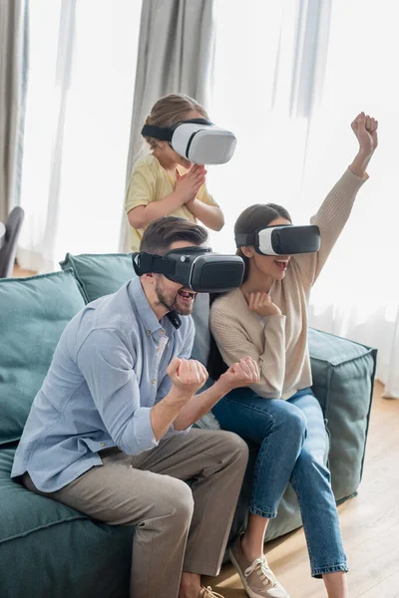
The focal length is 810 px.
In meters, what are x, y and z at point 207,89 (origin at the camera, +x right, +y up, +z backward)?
(0.05, 1.12, -4.34)

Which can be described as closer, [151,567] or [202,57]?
[151,567]

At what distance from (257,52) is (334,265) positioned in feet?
3.93

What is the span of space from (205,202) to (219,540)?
1.24m

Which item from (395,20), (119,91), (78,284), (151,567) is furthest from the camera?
(119,91)

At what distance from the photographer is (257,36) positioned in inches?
168

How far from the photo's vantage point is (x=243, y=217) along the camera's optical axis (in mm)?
2395

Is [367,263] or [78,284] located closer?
[78,284]

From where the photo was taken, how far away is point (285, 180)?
4.27 m

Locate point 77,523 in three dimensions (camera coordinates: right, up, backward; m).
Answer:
(-0.28, -0.52, -1.86)

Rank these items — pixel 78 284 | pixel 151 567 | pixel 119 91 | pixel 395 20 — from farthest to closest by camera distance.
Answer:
pixel 119 91
pixel 395 20
pixel 78 284
pixel 151 567

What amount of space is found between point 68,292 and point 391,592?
128 cm

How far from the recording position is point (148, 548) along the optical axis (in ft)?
6.12

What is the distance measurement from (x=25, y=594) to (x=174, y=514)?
1.20 ft

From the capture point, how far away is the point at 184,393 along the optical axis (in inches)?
70.6

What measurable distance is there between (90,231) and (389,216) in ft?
7.30

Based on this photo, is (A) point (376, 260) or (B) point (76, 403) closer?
(B) point (76, 403)

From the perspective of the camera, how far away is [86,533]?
6.09 ft

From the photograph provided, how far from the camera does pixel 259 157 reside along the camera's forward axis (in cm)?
437

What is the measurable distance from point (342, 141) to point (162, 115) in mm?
1779

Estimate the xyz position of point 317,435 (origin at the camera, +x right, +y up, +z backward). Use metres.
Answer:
(0.35, -0.40, -2.39)

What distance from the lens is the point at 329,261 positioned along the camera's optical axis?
4191mm

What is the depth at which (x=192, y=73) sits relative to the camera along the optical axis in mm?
4418
